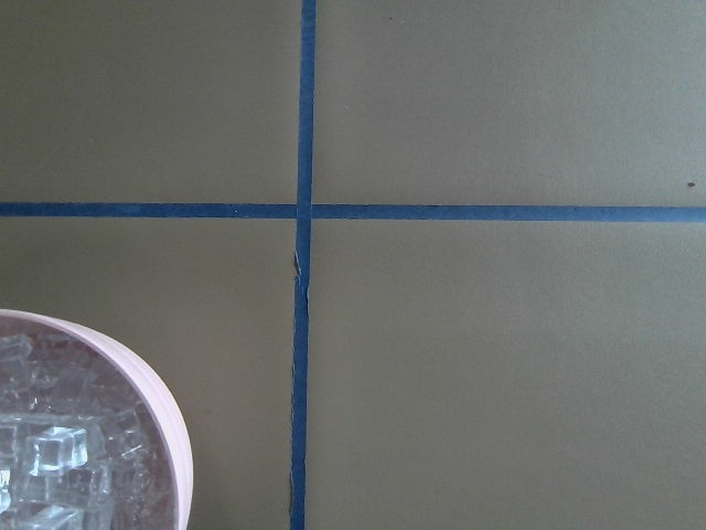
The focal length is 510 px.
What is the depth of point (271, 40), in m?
0.358
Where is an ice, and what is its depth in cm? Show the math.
Location: (57, 449)
Endpoints: (27, 451), (86, 451)
Apparent size = 86 − 27 = 59 px
True size ≈ 3.5 cm
Distance from the camera = focal length × true size / apparent size = 510 × 3.5 / 59 = 30.3 cm
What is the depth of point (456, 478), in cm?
34.5
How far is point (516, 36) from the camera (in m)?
0.351
